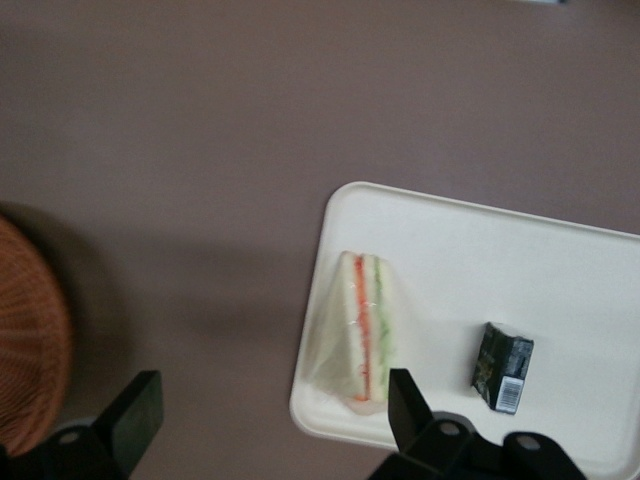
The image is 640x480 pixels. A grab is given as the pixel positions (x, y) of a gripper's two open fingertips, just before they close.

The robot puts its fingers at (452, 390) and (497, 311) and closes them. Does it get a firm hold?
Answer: No

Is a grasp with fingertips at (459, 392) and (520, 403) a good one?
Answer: Yes

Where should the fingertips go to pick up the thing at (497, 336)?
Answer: [[476, 403], [522, 327]]

